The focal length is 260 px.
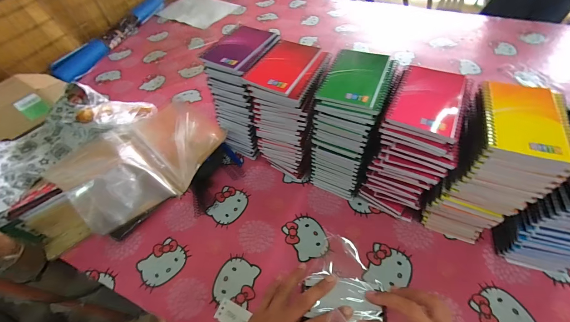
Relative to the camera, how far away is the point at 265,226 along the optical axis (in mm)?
506

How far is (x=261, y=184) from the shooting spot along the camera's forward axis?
56.6 cm

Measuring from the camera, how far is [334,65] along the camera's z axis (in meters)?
0.429

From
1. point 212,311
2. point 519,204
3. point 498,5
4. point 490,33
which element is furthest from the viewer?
point 498,5

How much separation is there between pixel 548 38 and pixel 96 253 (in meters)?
1.358

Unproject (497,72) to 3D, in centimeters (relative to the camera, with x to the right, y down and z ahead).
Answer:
(58.8, -24.5, 72.5)

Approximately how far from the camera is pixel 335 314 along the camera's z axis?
28.9 cm

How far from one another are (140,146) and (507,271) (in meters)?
0.745

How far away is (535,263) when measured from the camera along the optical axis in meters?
0.426

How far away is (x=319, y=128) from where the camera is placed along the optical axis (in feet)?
1.395

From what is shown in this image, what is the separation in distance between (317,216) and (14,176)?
0.633 metres

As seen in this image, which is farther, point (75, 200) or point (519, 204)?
point (75, 200)

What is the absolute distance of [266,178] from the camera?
57.5 cm

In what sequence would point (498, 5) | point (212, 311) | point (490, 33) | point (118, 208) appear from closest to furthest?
point (212, 311) < point (118, 208) < point (490, 33) < point (498, 5)

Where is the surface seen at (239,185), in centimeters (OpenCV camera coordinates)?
(-9.8, 5.3, 56.5)

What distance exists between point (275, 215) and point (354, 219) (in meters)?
0.153

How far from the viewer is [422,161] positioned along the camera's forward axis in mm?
366

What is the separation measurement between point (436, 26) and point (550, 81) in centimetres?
40.8

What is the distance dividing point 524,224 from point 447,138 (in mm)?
206

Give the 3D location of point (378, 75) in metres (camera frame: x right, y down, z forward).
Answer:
(0.140, -0.127, 0.392)

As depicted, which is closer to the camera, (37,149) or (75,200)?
(75,200)

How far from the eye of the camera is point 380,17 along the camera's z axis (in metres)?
0.978

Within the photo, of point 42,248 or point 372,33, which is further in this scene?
point 372,33
